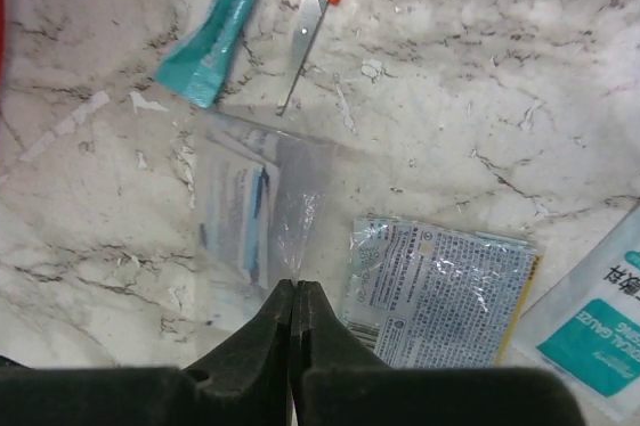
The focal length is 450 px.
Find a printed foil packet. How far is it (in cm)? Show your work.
Pixel: (436, 294)
Endpoints: (345, 284), (518, 313)
Span in the image = √((518 - 345)² + (313 - 284)²) = 175 px
Actual span ≈ 6.9 cm
Depth = focal length × actual span / span in the image = 450 × 6.9 / 175 = 17.7 cm
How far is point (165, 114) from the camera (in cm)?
19.1
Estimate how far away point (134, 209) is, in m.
0.210
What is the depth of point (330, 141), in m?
0.177
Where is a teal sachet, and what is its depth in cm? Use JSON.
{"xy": [216, 29], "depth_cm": 16.9}
